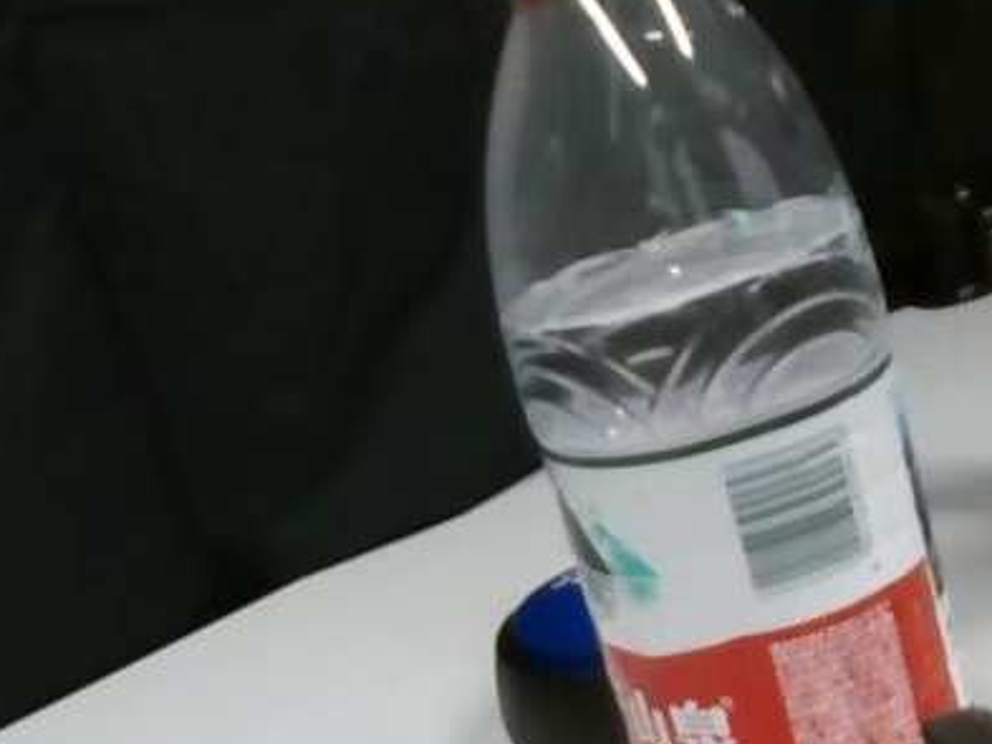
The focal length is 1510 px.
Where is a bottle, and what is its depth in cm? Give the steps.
Location: (687, 288)
Edge pixels: (548, 467), (894, 399)
Apparent size = √((894 - 548)² + (467 - 399)²) = 353 px
Real size ≈ 6.0 cm
Distance = focal length × real size / apparent size = 1510 × 6.0 / 353 = 25.7 cm
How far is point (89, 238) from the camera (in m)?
0.601
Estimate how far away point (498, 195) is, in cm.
26.7
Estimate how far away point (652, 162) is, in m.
0.248
